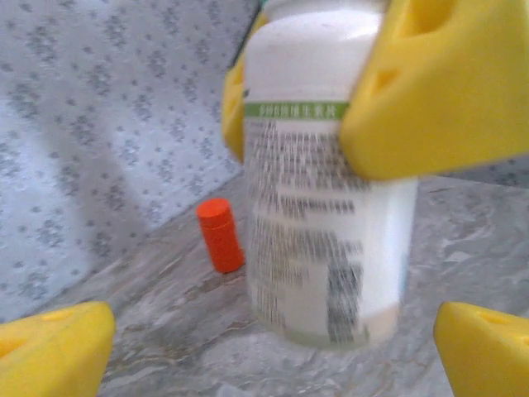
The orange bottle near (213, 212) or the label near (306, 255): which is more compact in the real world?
The label
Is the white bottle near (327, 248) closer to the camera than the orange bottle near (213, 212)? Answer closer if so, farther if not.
Closer
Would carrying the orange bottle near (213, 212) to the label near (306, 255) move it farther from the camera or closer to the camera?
Closer
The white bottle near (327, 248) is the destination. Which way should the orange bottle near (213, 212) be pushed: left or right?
Right
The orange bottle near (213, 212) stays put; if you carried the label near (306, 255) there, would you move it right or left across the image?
Left
